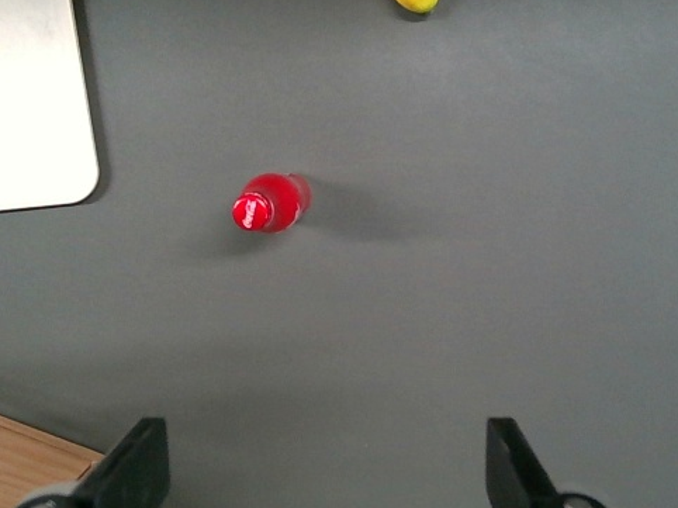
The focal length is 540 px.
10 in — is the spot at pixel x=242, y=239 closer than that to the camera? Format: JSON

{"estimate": false}

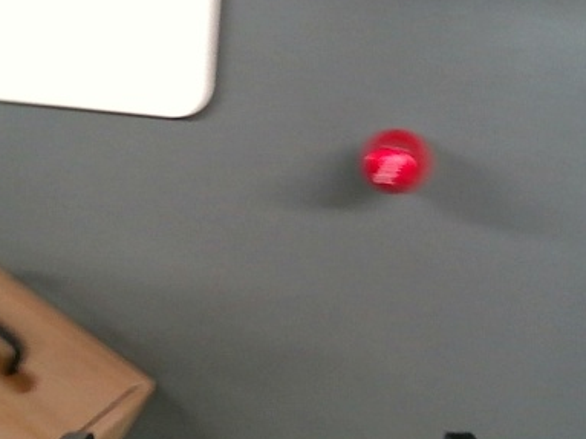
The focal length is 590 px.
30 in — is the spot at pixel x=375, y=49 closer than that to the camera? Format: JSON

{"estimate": true}

